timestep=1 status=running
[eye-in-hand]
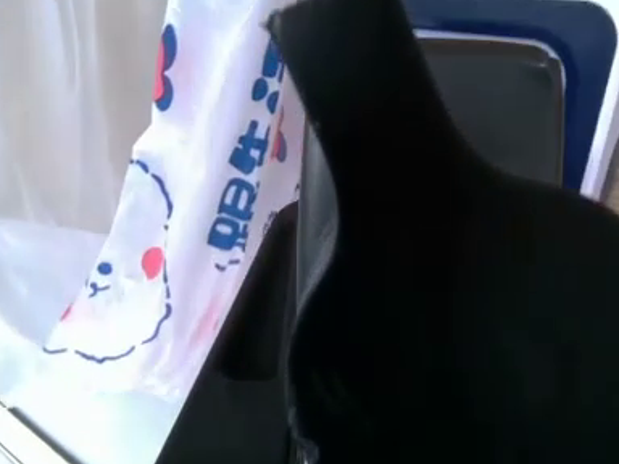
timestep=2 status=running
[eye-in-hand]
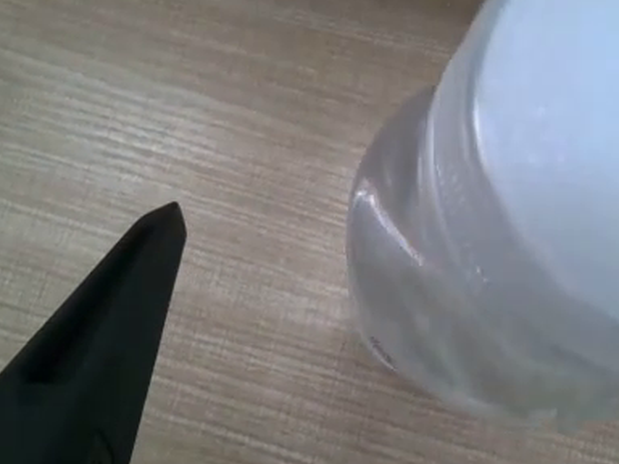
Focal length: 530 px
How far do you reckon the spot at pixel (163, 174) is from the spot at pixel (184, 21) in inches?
about 3.2 inches
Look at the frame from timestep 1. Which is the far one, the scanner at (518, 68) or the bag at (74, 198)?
the bag
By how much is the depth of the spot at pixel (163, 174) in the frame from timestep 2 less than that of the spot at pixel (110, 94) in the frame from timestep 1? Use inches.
2.3 inches
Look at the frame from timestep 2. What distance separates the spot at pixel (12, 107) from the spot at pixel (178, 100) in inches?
about 3.2 inches
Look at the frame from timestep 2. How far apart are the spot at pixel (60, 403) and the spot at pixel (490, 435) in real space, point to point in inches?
about 7.6 inches
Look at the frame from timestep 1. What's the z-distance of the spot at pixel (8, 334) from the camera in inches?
about 11.4 inches
